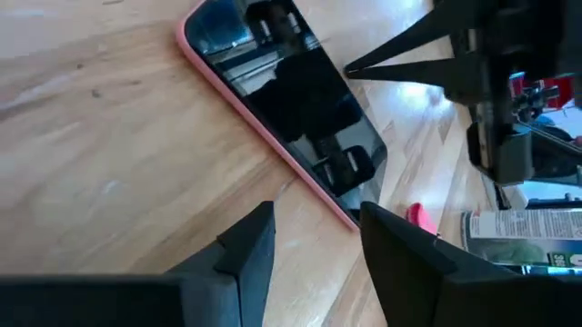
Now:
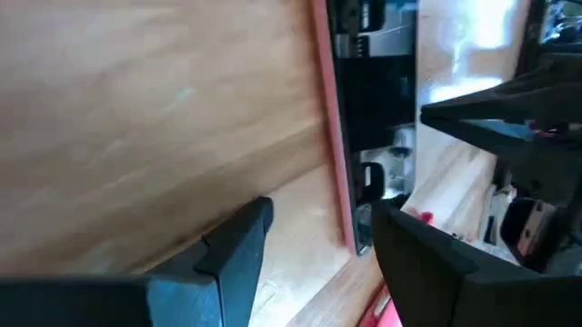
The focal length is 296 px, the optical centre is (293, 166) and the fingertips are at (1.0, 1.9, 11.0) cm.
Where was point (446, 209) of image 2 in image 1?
[437, 194]
